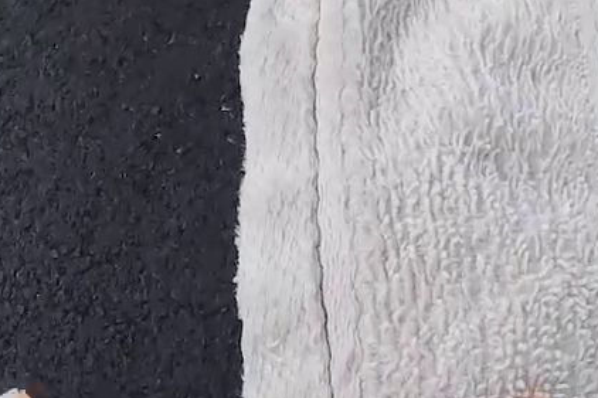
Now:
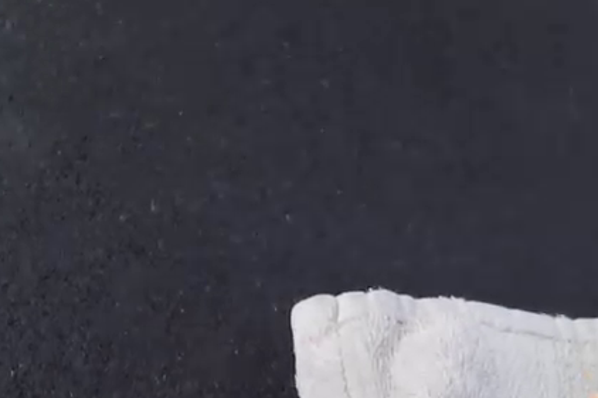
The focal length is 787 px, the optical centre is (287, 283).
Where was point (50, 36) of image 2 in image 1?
out of view
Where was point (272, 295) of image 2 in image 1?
out of view
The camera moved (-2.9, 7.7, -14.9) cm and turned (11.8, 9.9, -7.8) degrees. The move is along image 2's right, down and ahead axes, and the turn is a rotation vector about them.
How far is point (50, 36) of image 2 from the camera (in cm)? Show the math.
Match in image 1: out of view, so can't triangulate
Depth ≈ 25.7 cm
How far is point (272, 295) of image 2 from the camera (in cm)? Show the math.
Match in image 1: out of view, so can't triangulate
Depth ≈ 22.8 cm
